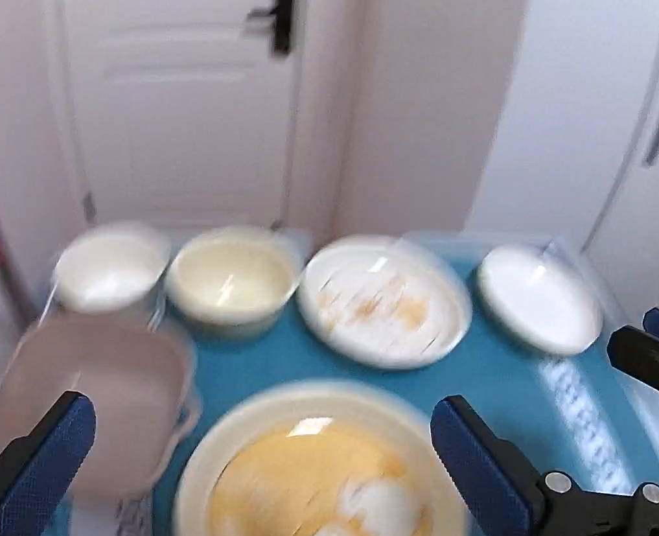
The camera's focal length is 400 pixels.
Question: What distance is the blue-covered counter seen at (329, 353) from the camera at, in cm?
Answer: That's 39.3 cm.

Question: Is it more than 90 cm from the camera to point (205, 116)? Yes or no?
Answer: yes

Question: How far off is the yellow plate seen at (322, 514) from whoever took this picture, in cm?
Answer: It's about 25.3 cm away.

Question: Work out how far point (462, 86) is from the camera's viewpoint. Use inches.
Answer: About 25.3 in.

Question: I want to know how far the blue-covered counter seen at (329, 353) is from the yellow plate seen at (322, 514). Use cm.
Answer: I'd say 16.9 cm.

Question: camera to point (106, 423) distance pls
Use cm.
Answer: 27.5 cm, roughly.

